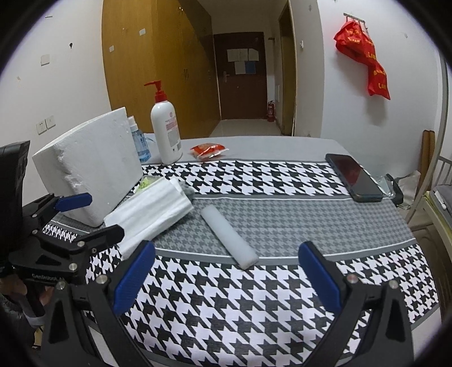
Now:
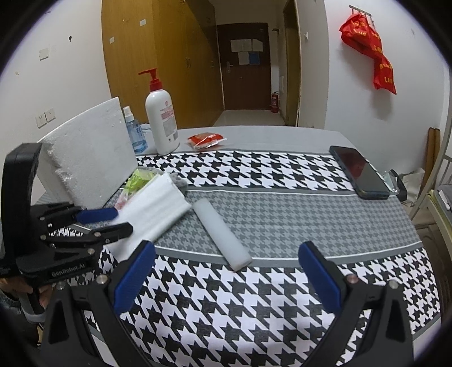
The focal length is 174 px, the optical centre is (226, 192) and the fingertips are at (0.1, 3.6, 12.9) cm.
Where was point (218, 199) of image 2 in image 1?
[224, 205]
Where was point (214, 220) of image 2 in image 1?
[222, 225]
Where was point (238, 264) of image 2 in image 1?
[246, 263]
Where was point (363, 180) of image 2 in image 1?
[358, 185]
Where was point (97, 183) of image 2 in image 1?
[106, 190]
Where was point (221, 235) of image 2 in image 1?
[229, 238]
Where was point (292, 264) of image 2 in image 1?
[294, 261]
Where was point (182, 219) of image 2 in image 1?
[191, 224]
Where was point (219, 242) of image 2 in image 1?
[228, 245]
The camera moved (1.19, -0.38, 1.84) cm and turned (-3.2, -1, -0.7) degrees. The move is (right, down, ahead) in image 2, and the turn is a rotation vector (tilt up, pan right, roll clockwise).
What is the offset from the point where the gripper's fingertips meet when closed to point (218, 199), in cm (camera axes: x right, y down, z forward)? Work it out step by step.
In image 1: (224, 205)
Lens distortion: small
Corrected for the turn = (224, 205) rotated by (3.2, 1, 0.7) degrees = (227, 195)
Shift in x = 227 - 218 = 9 px, too small to triangulate
Depth ≈ 24.1 cm
Right of the camera = (x - centre x) * depth / focal length = (218 - 226) * 24.1 / 174 = -1.1 cm
Down from the camera = (y - centre y) * depth / focal length = (199 - 192) * 24.1 / 174 = 1.0 cm
Offset = (right, down, depth) - fingertips = (-1.1, 1.0, 24.1) - (0.1, 3.6, 12.9) = (-1.2, -2.6, 11.2) cm
If I closed now, would that point be between the fingertips? no
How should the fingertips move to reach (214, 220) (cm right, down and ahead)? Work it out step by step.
In image 1: (222, 225)
Lens distortion: small
Corrected for the turn = (222, 225) rotated by (3.2, 1, 0.7) degrees = (225, 215)
Shift in x = 225 - 214 = 11 px
Pixels from centre = 225 - 226 = -1 px
Depth = (focal length * move right - pixels from centre * move ahead) / shift = (174 * 1.19 - (-1) * 1.84) / 11 = (207.06 - (-1.84)) / 11 = 208.9 / 11 = 19.0 cm
Right of the camera = (x - centre x) * depth / focal length = (214 - 226) * 19.0 / 174 = -1.3 cm
Down from the camera = (y - centre y) * depth / focal length = (220 - 192) * 19.0 / 174 = 3.1 cm
Offset = (right, down, depth) - fingertips = (-1.3, 3.1, 19.0) - (0.1, 3.6, 12.9) = (-1.4, -0.5, 6.1) cm
If I closed now, would that point be between the fingertips? no
